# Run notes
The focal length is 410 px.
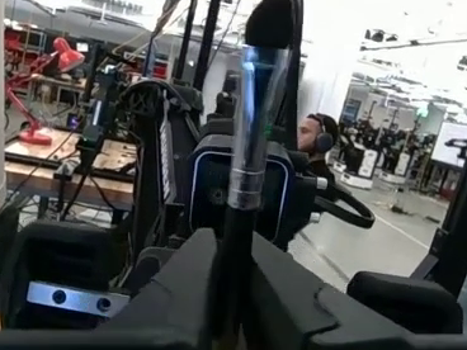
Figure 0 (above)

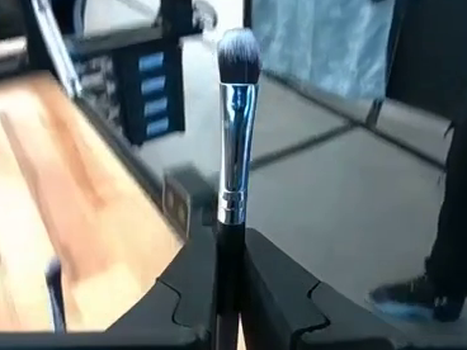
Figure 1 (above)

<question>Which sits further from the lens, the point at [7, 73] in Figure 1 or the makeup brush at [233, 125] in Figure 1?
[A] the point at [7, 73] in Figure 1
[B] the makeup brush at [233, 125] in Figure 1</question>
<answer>A</answer>
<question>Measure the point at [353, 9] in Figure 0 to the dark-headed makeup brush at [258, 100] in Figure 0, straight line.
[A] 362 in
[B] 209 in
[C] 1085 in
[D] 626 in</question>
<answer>B</answer>
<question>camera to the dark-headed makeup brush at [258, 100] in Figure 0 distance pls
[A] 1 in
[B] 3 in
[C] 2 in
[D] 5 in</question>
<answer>B</answer>
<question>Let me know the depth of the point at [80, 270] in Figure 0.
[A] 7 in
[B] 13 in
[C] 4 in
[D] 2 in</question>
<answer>A</answer>
